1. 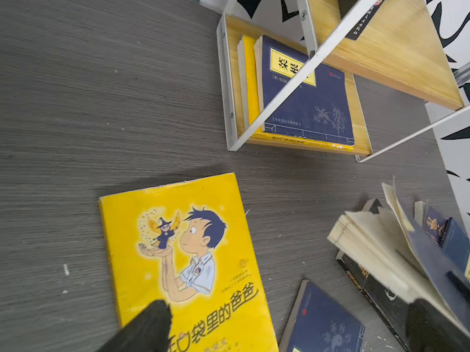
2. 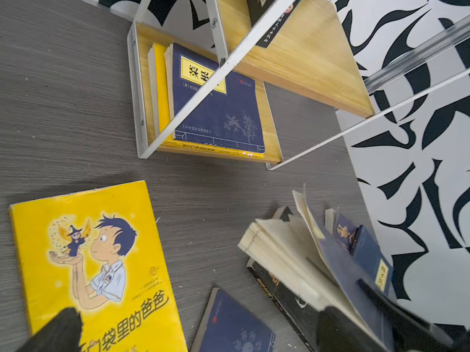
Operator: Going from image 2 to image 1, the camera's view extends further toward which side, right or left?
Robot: left
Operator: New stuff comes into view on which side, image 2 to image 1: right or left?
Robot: left
